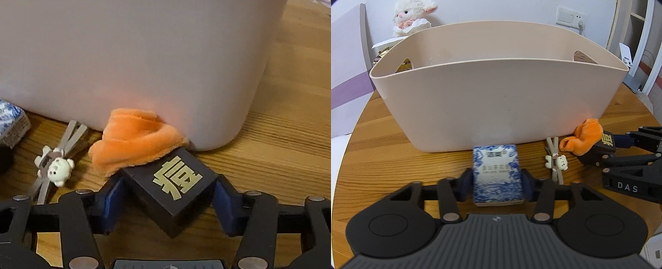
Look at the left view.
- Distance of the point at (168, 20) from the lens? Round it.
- around 11 cm
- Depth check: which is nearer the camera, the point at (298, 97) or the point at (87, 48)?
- the point at (87, 48)
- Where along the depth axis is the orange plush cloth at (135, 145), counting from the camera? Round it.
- around 14 cm
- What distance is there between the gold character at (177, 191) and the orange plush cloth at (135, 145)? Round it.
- around 3 cm
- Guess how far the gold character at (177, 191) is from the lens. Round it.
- around 12 cm
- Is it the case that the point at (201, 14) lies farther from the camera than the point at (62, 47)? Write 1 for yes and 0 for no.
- 0
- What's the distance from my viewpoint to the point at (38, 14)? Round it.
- around 12 cm
